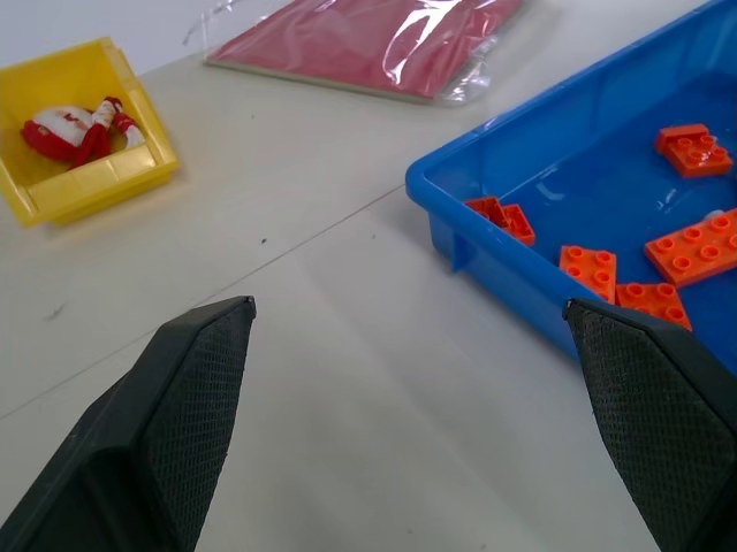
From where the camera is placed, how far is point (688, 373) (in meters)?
0.064

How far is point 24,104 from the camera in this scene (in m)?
0.405

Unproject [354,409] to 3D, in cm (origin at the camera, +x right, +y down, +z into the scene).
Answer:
(-0.6, 6.5, 22.3)

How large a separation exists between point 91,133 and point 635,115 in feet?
1.497

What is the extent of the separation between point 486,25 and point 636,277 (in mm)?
310

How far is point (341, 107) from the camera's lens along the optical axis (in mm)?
416

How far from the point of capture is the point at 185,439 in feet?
0.216

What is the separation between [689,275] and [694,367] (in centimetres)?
21.1

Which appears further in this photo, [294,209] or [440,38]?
[440,38]

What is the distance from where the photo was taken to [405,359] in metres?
0.241

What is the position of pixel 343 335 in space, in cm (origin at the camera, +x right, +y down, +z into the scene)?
(-1.3, 3.2, 25.6)

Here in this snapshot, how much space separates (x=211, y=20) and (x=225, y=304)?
0.552 m

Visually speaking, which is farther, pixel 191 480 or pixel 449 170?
pixel 449 170

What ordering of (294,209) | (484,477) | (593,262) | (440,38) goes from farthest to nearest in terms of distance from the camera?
(440,38)
(294,209)
(593,262)
(484,477)

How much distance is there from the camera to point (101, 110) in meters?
0.411

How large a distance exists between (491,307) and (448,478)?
97mm

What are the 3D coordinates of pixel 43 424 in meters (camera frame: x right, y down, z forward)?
(-0.176, 0.080, 0.243)

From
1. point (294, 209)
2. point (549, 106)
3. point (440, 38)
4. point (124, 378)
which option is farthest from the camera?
point (440, 38)

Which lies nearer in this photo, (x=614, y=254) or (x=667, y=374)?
(x=667, y=374)

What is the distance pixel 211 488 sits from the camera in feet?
0.243

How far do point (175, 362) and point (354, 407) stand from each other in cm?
16.7

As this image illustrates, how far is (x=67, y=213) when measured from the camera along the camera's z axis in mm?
354

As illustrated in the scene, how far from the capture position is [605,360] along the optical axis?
0.277 ft
